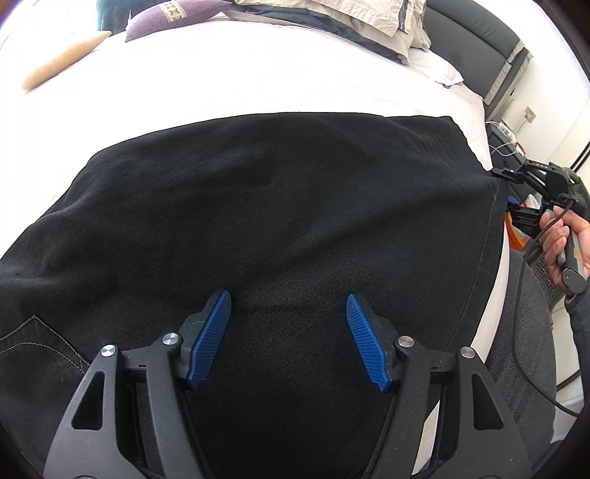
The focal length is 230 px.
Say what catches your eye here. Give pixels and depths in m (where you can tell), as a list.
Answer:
- grey chair [524, 332]
- white bed [258, 81]: 0.245 m

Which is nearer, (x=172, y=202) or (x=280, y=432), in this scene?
(x=280, y=432)

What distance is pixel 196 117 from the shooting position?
0.186 m

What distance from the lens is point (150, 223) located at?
4.70 inches

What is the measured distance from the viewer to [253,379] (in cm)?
10.2

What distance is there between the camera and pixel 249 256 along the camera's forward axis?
12.7 centimetres

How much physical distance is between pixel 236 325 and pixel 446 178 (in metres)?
0.239

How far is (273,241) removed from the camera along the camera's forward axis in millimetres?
133

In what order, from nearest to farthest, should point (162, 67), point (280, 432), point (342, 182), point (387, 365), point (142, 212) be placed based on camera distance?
point (387, 365) < point (280, 432) < point (142, 212) < point (342, 182) < point (162, 67)

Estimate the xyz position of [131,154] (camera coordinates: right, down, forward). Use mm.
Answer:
(-116, -62, 132)

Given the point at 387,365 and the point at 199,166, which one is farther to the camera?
the point at 199,166

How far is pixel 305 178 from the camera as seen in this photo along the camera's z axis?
156 millimetres

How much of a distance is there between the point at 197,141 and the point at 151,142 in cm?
3.9

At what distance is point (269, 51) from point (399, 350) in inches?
19.42

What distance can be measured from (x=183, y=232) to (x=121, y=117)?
0.610 ft

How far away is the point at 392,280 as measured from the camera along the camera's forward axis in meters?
0.137

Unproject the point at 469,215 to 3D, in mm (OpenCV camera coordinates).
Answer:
(195, -24, 189)

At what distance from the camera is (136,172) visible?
0.420 ft
